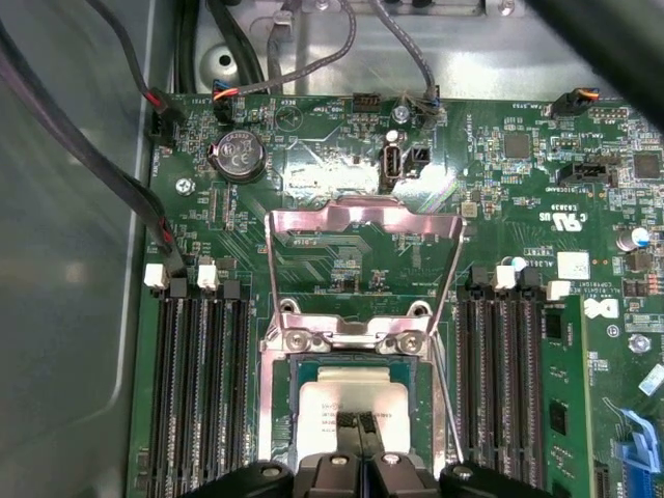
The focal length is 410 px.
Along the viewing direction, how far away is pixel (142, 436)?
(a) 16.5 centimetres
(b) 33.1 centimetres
(a)
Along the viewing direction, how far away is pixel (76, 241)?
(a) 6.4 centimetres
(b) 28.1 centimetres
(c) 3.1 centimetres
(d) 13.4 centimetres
(d)
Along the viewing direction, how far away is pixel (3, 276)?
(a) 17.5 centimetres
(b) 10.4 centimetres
(b)
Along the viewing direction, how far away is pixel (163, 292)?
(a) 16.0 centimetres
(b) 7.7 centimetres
(a)
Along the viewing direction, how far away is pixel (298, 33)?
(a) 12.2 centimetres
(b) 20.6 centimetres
(b)
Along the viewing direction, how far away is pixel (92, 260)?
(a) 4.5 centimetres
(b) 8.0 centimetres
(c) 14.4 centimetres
(c)
